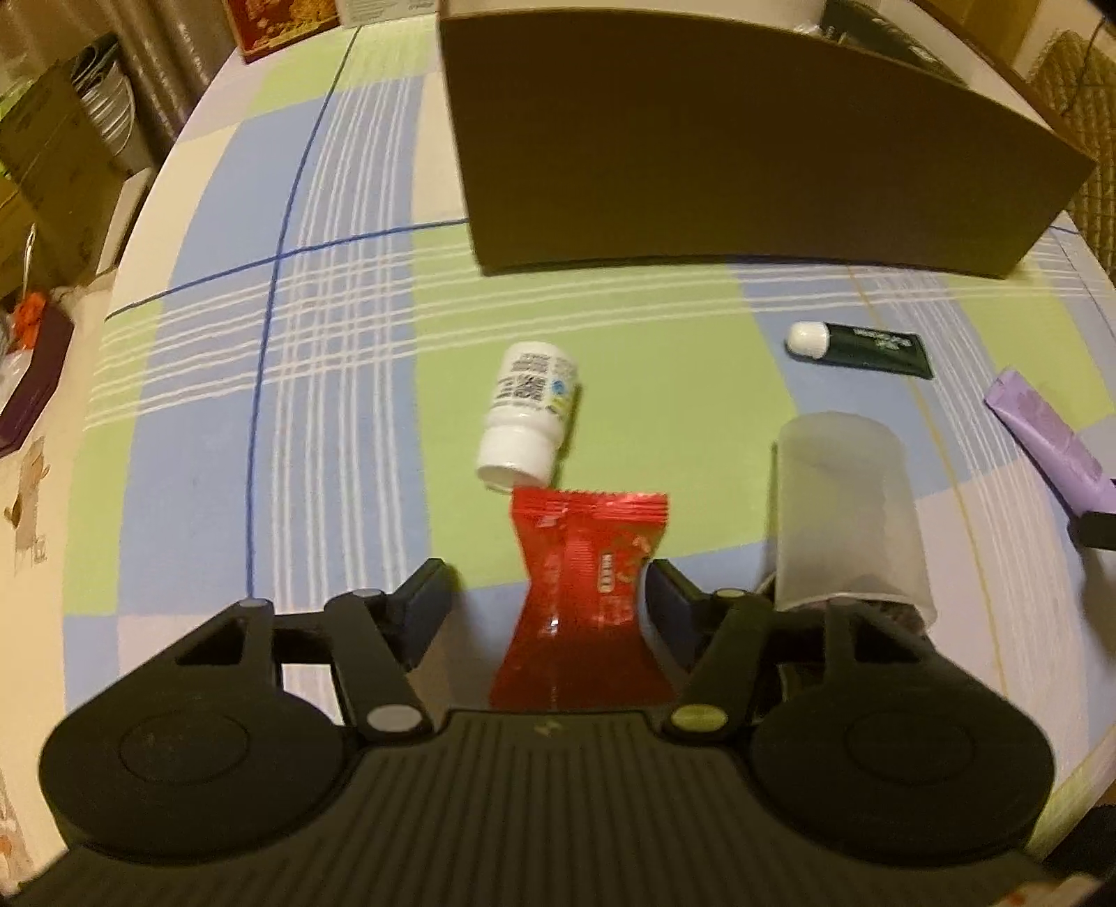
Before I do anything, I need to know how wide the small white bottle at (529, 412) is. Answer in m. Close to 0.027 m.
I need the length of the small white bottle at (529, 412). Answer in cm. It's 5.1 cm long.
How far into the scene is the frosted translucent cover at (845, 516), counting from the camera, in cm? The frosted translucent cover at (845, 516) sits about 13.7 cm away.
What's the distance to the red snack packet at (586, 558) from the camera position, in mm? Around 148 mm.
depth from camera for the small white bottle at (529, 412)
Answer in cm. The depth is 16.4 cm.
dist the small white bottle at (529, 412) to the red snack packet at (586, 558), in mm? 49 mm
